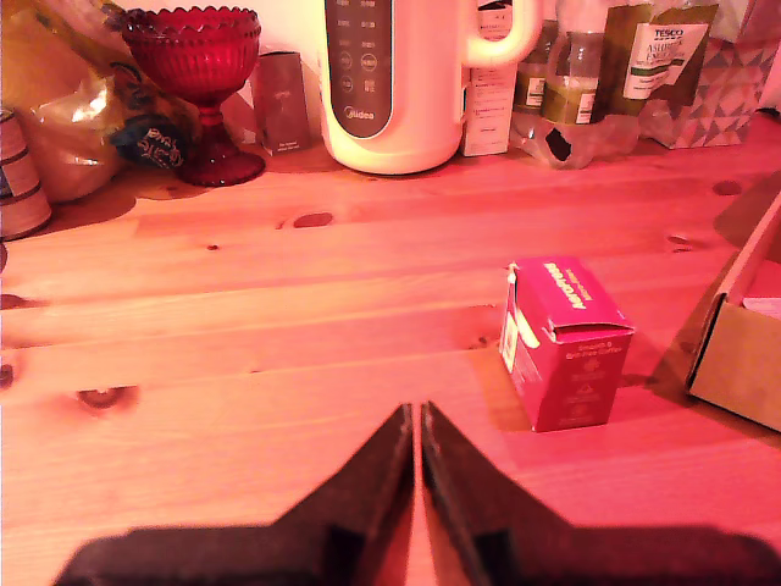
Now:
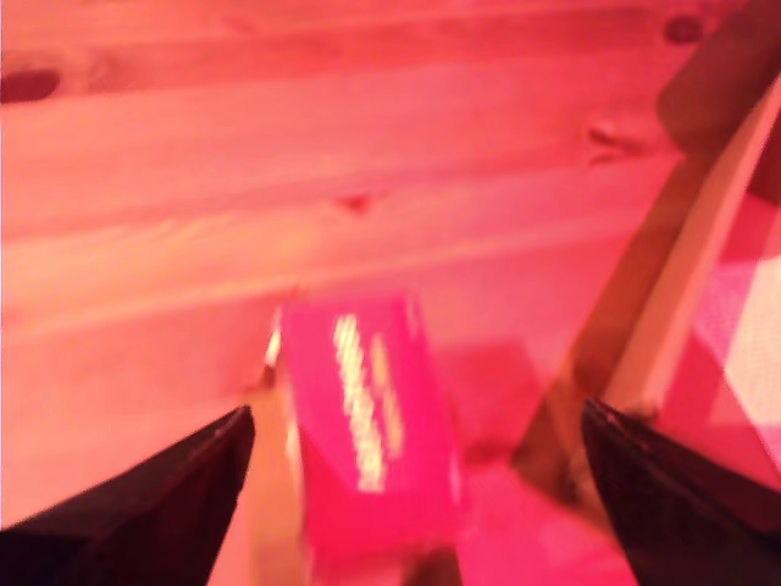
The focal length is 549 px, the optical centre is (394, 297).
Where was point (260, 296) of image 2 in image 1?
[469, 309]
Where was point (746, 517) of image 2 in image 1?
on the gripper
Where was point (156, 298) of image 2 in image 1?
[409, 308]
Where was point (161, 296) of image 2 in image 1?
[412, 307]
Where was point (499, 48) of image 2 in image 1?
[598, 199]
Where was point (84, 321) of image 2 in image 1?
[371, 317]
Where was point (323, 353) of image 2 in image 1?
[544, 272]
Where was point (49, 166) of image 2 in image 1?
[335, 253]
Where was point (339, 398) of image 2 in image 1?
[556, 284]
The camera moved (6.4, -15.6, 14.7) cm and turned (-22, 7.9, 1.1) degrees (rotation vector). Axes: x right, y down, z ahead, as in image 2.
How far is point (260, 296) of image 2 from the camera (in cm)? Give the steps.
Same point in image 1: (469, 309)
Lens distortion: small
Without the rotation = (469, 309) rotated by (22, -7.9, -1.1) degrees = (393, 89)
Shift in y = 89 - 296 = -207 px
Pixels from centre = 89 - 297 = -208 px
Depth = (focal length · move down - pixels from centre · move ahead) / shift = (549 · (-15.6) - (-208) · 14.7) / (-207) = (-8564.4 - (-3057.6)) / (-207) = -5506.8 / (-207) = 26.6 cm
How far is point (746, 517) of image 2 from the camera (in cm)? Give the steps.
Same point in image 1: it moves with the camera, so can't triangulate
Depth ≈ 7.7 cm
